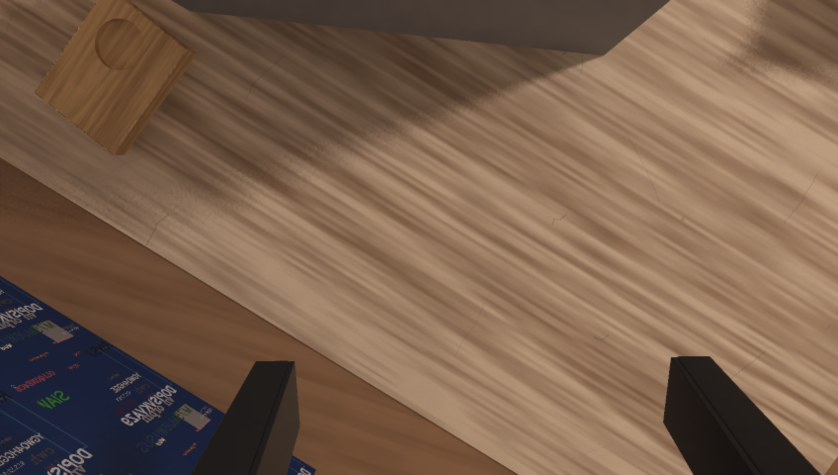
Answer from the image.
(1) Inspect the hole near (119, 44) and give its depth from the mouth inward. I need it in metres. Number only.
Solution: 0.004
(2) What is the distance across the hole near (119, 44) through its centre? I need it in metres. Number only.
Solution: 0.024
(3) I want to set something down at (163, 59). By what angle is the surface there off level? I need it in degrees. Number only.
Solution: 0
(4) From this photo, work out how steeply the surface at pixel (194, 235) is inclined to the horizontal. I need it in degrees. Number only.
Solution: 0
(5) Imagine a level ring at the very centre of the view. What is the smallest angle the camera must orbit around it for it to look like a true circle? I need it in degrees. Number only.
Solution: 7
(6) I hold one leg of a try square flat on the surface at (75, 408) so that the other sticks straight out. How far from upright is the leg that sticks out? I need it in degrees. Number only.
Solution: 90
